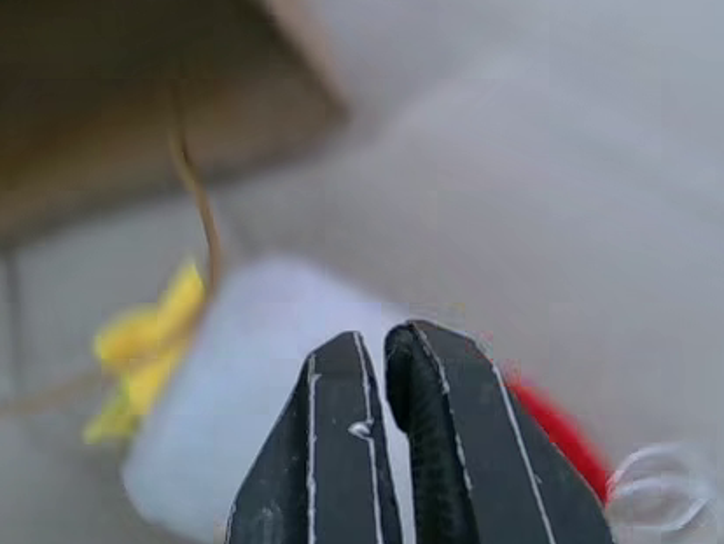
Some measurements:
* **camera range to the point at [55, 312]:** 20 centimeters
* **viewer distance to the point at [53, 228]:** 22 centimeters
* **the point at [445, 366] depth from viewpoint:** 8 centimeters
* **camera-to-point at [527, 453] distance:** 7 centimeters
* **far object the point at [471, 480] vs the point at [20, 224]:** the point at [20, 224]
